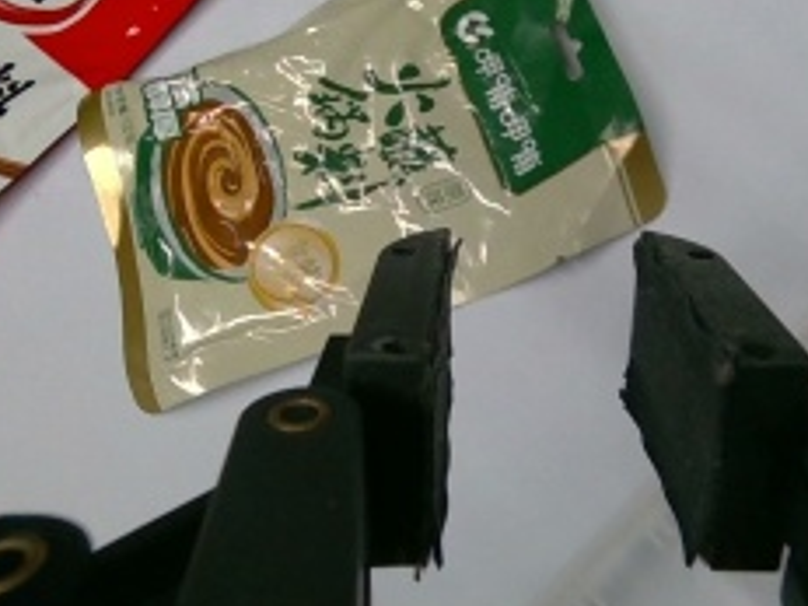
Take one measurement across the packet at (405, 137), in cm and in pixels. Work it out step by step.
Actual span ≈ 17.5 cm
Opposite edges: (120, 270), (606, 45)
Span in pixels = sqrt((606 - 120)^2 + (270 - 45)^2) = 536 px
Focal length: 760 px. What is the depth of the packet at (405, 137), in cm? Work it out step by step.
Distance = focal length * actual span / span in pixels = 760 * 17.5 / 536 = 24.8 cm
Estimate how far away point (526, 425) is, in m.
0.221
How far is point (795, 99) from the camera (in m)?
0.244
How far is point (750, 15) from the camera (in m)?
0.257
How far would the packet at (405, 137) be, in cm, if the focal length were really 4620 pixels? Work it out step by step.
Distance = focal length * actual span / span in pixels = 4620 * 17.5 / 536 = 150.8 cm
